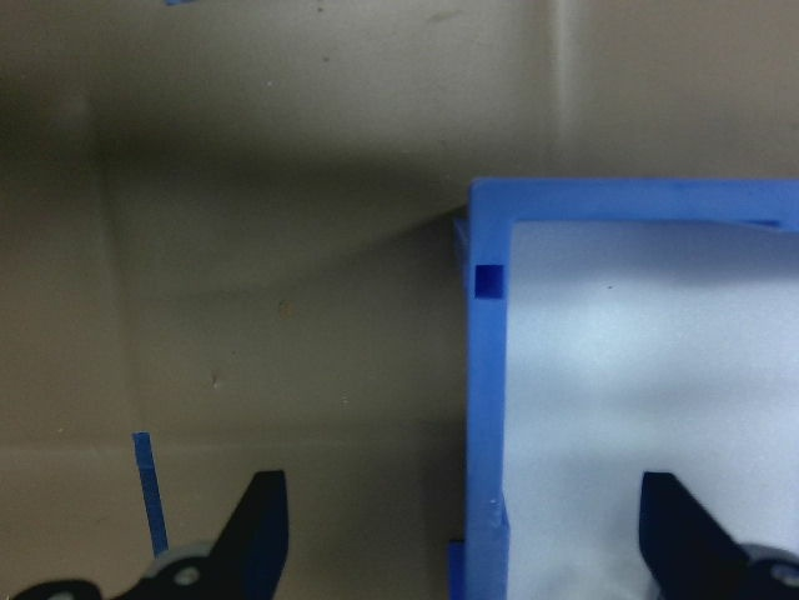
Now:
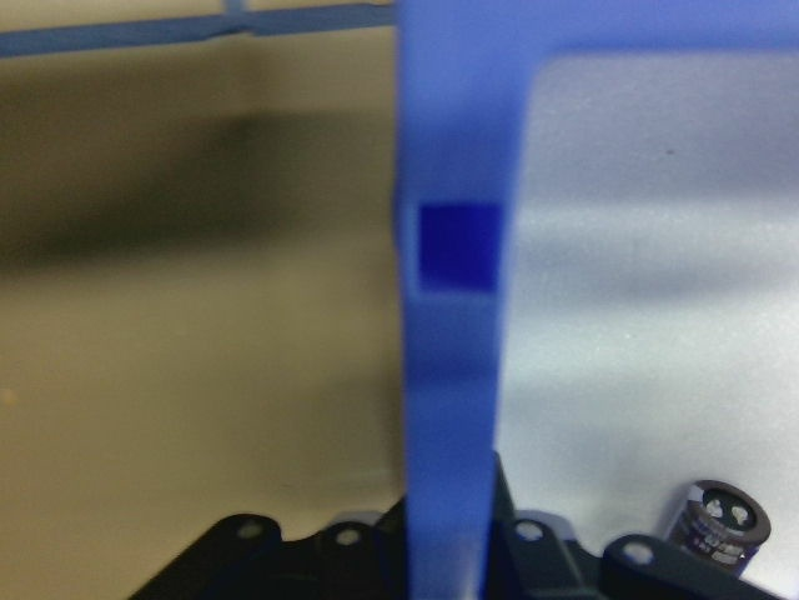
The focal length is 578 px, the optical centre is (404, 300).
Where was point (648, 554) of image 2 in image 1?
on the gripper
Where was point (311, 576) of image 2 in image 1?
on the gripper
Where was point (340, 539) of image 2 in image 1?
on the gripper
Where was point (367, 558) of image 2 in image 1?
on the gripper
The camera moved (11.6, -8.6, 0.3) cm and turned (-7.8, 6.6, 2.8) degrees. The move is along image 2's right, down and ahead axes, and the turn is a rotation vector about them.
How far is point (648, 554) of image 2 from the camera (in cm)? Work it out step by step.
Match in image 1: it moves with the camera, so can't triangulate
Depth by eye ~ 10.3 cm
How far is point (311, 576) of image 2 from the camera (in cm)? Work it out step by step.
Match in image 1: it moves with the camera, so can't triangulate
Depth by eye ~ 9.9 cm
